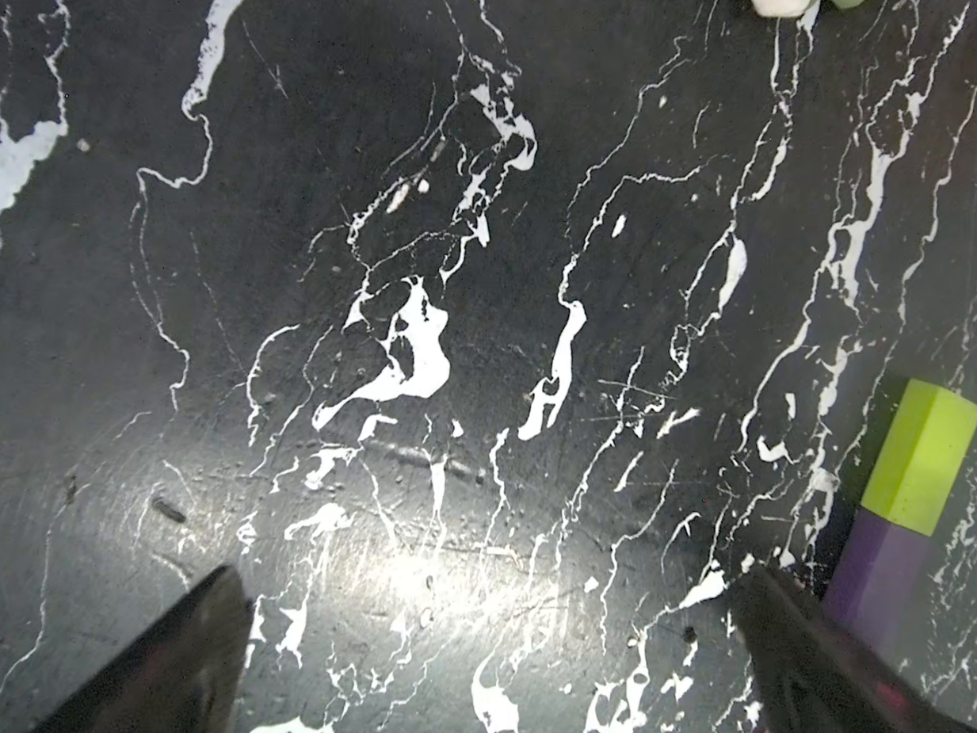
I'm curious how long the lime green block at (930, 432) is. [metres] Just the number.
0.060
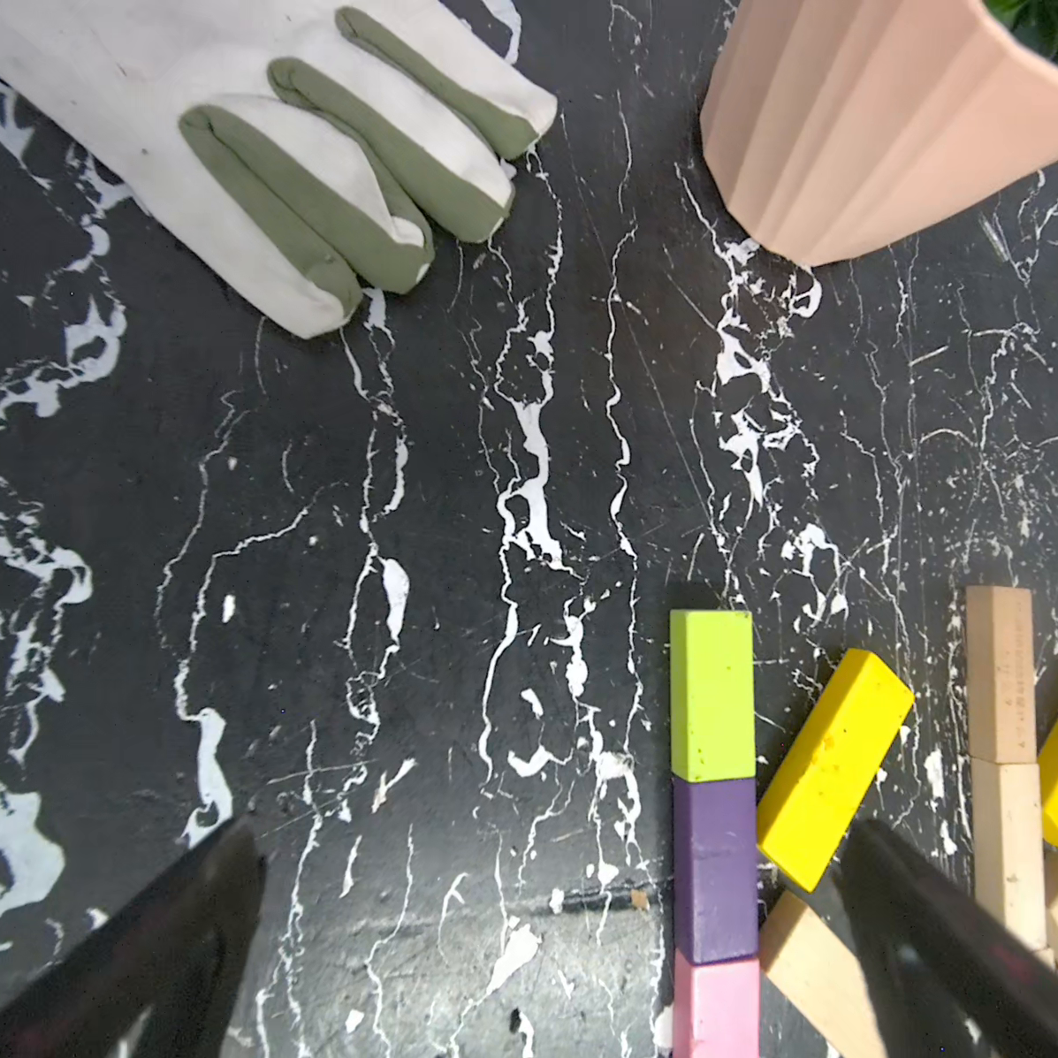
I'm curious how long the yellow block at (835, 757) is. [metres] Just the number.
0.091
